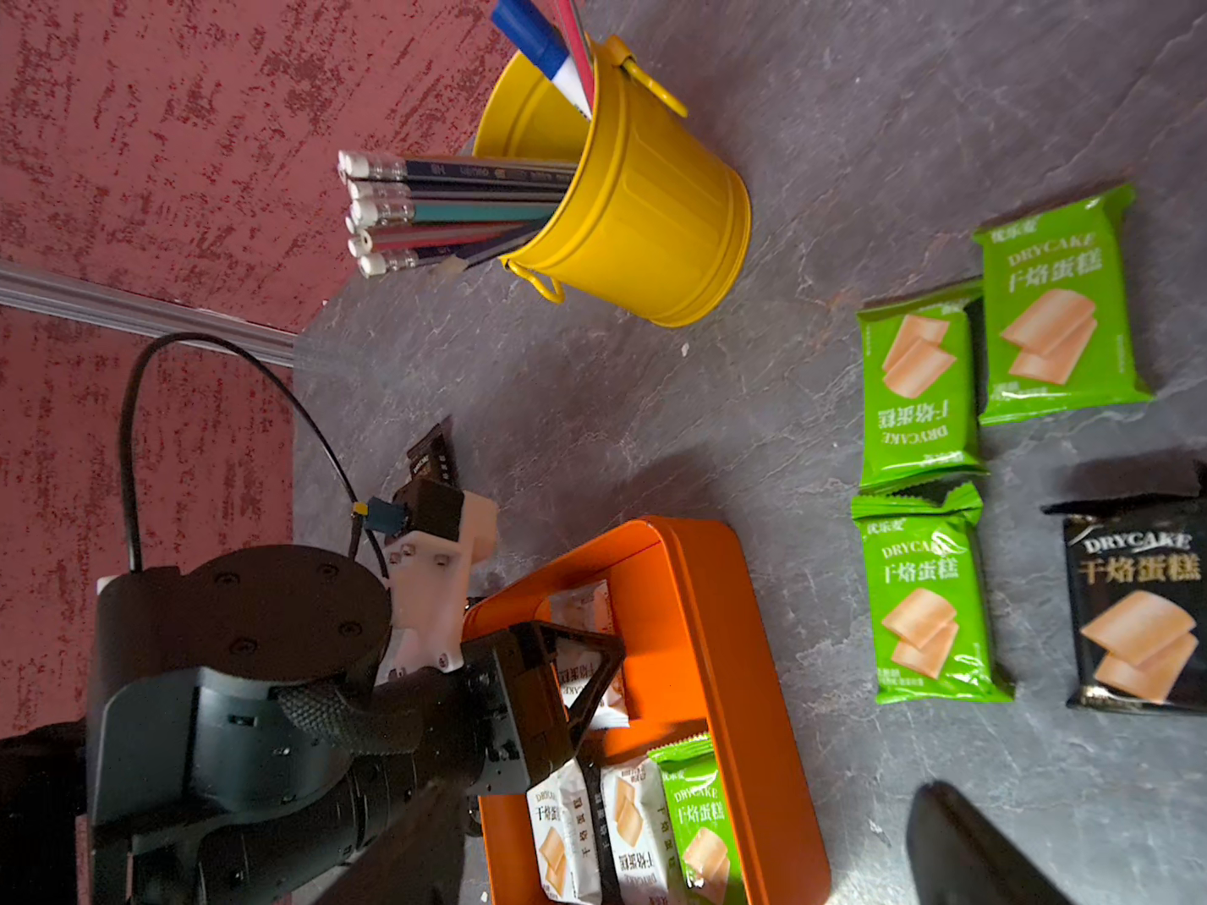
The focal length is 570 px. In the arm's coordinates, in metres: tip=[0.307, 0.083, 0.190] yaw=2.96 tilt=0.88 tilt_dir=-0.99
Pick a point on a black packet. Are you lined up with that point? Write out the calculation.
Black packet: pixel (1143, 540)
Where the gripper would land if lowered vertically: (960, 683)
Error right in the image ~ 0.059 m
Error up in the image ~ 0.049 m
Image right, in the arm's axes = (cos(yaw), sin(yaw)) = (cos(2.96), sin(2.96)) = (-0.984, 0.181)
Image up, in the arm's axes = (-sin(yaw), cos(yaw)) = (-0.181, -0.984)
Move = error right * image right + error up * image up = 0.059 * (-0.984, 0.181) + 0.049 * (-0.181, -0.984) = (-0.067, -0.038) m
New position = tip + move = (0.307, 0.083) + (-0.067, -0.038) = (0.240, 0.045) m
Length of the move = sqrt((-0.067)**2 + (-0.038)**2) = 0.077 m
Lined up (within 0.02 m)? 0.077 >= 0.02, so no
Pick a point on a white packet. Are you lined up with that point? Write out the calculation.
White packet: pixel (635, 798)
Where the gripper would land if lowered vertically: (960, 683)
Error right in the image ~ -0.165 m
Error up in the image ~ -0.073 m
Image right, in the arm's axes = (cos(yaw), sin(yaw)) = (cos(2.96), sin(2.96)) = (-0.984, 0.181)
Image up, in the arm's axes = (-sin(yaw), cos(yaw)) = (-0.181, -0.984)
Move = error right * image right + error up * image up = -0.165 * (-0.984, 0.181) + (-0.073) * (-0.181, -0.984) = (0.176, 0.042) m
New position = tip + move = (0.307, 0.083) + (0.176, 0.042) = (0.483, 0.125) m
Length of the move = sqrt(0.176**2 + 0.042**2) = 0.181 m
Lined up (within 0.02 m)? 0.181 >= 0.02, so no
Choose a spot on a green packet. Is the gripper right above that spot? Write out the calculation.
Green packet: pixel (1053, 266)
Where the gripper would land if lowered vertically: (960, 683)
Error right in the image ~ 0.042 m
Error up in the image ~ 0.145 m
Image right, in the arm's axes = (cos(yaw), sin(yaw)) = (cos(2.96), sin(2.96)) = (-0.984, 0.181)
Image up, in the arm's axes = (-sin(yaw), cos(yaw)) = (-0.181, -0.984)
Move = error right * image right + error up * image up = 0.042 * (-0.984, 0.181) + 0.145 * (-0.181, -0.984) = (-0.068, -0.135) m
New position = tip + move = (0.307, 0.083) + (-0.068, -0.135) = (0.239, -0.052) m
Length of the move = sqrt((-0.068)**2 + (-0.135)**2) = 0.151 m
Lined up (within 0.02 m)? 0.151 >= 0.02, so no
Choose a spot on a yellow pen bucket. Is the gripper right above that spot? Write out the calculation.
Yellow pen bucket: pixel (647, 234)
Where the gripper would land if lowered vertically: (960, 683)
Error right in the image ~ -0.110 m
Error up in the image ~ 0.187 m
Image right, in the arm's axes = (cos(yaw), sin(yaw)) = (cos(2.96), sin(2.96)) = (-0.984, 0.181)
Image up, in the arm's axes = (-sin(yaw), cos(yaw)) = (-0.181, -0.984)
Move = error right * image right + error up * image up = -0.110 * (-0.984, 0.181) + 0.187 * (-0.181, -0.984) = (0.074, -0.204) m
New position = tip + move = (0.307, 0.083) + (0.074, -0.204) = (0.381, -0.121) m
Length of the move = sqrt(0.074**2 + (-0.204)**2) = 0.217 m
Lined up (within 0.02 m)? 0.217 >= 0.02, so no
